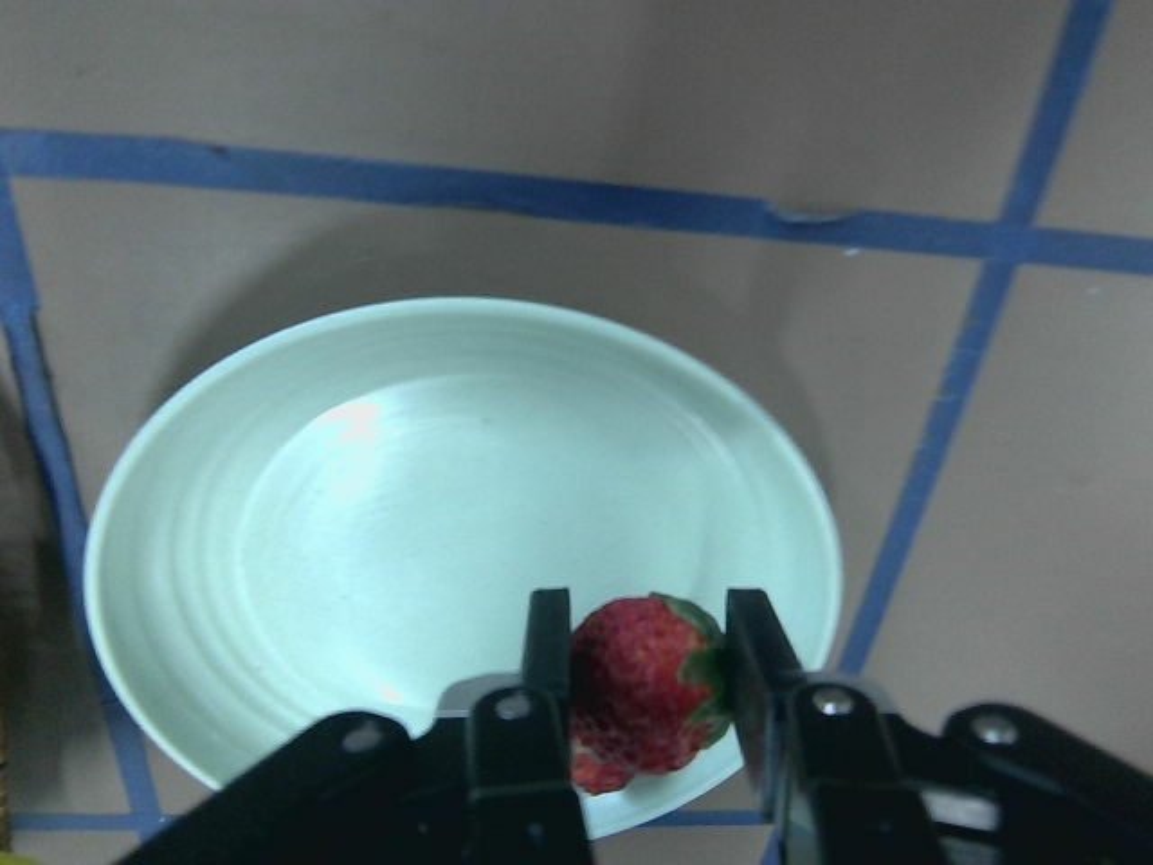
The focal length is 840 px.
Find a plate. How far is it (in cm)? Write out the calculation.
Pixel: (330, 527)
Endpoints: (85, 588), (794, 445)
Apparent size = sqrt((794 - 85)^2 + (588 - 445)^2) = 723 px
True size ≈ 17.5 cm
Depth = focal length * true size / apparent size = 840 * 17.5 / 723 = 20.3 cm
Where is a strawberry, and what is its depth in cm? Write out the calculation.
Pixel: (651, 707)
Endpoints: (637, 597), (654, 774)
Apparent size = sqrt((654 - 637)^2 + (774 - 597)^2) = 178 px
True size ≈ 3.0 cm
Depth = focal length * true size / apparent size = 840 * 3.0 / 178 = 14.2 cm
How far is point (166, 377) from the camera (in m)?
0.207
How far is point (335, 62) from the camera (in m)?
0.175
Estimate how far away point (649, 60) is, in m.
0.180
